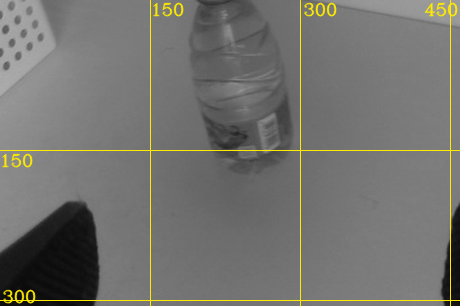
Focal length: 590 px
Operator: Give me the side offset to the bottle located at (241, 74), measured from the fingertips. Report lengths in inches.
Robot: For the bottle located at (241, 74): 0.3 in left.
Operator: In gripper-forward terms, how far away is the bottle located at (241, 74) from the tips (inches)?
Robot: 10.4 in forward.
